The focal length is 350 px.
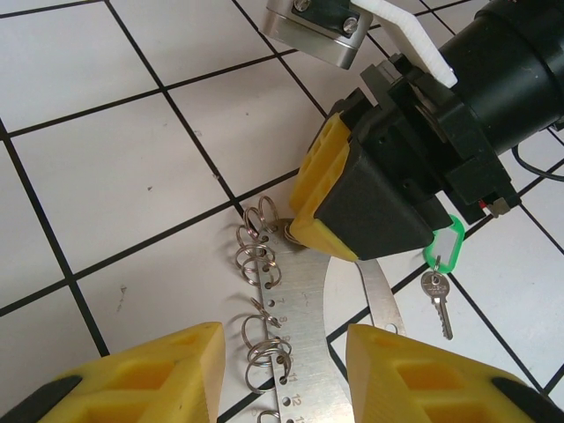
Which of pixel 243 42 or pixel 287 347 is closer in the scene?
pixel 287 347

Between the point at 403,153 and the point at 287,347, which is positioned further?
the point at 287,347

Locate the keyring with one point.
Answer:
(448,267)

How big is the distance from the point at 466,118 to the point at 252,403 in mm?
160

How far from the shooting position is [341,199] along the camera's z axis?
0.495 ft

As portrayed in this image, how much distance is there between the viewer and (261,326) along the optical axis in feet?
0.63

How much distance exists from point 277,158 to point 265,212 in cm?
4.3

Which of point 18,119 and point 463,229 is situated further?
point 463,229

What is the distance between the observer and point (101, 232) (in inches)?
7.67

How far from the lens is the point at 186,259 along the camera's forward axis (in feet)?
0.65

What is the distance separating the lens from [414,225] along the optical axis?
155 mm

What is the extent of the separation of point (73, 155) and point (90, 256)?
6.7 cm

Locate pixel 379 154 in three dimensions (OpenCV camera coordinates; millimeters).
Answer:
(41, -24, 143)

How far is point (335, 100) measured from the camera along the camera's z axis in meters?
0.28

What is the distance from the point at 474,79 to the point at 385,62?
0.164 ft

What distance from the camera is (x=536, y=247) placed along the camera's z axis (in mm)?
259

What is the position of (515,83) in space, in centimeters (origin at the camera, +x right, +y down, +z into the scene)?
(9.1, -5.0, 13.3)

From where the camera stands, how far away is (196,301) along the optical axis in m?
0.19
